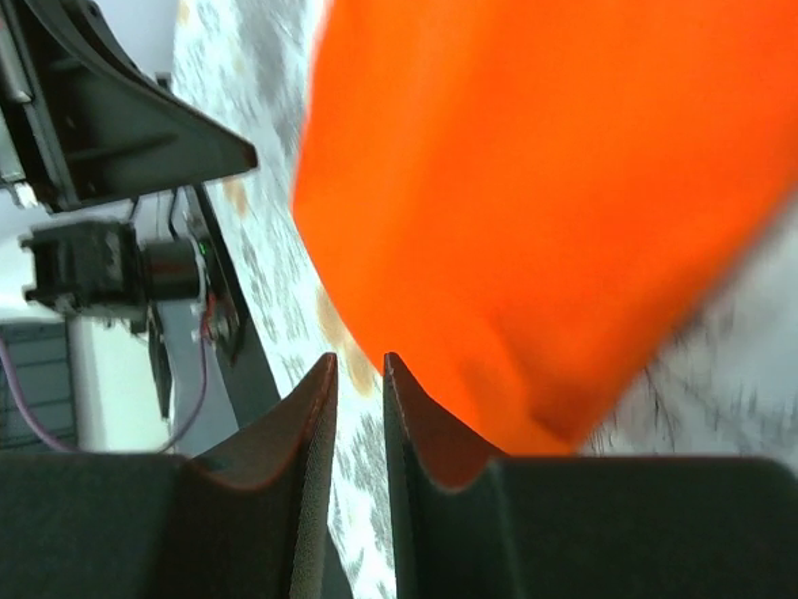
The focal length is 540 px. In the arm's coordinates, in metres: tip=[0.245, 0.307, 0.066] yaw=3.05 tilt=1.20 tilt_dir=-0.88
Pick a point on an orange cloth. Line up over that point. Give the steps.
Orange cloth: pixel (548, 150)
Spot straight below the gripper: (486, 345)
Error right in the image: about 0.024 m
Error up in the image: about 0.058 m
Image right, in the arm's axes = (cos(yaw), sin(yaw)) = (cos(3.05), sin(3.05)) = (-0.996, 0.091)
Image up, in the arm's axes = (-sin(yaw), cos(yaw)) = (-0.091, -0.996)
Move = error right * image right + error up * image up = 0.024 * (-0.996, 0.091) + 0.058 * (-0.091, -0.996) = (-0.029, -0.056) m
Goal = tip + move = (0.245, 0.307) + (-0.029, -0.056) = (0.216, 0.251) m
Distance to move = sqrt((-0.029)^2 + (-0.056)^2) = 0.063 m
Lined up before the move (within 0.02 m)? 0.063 >= 0.02, so no
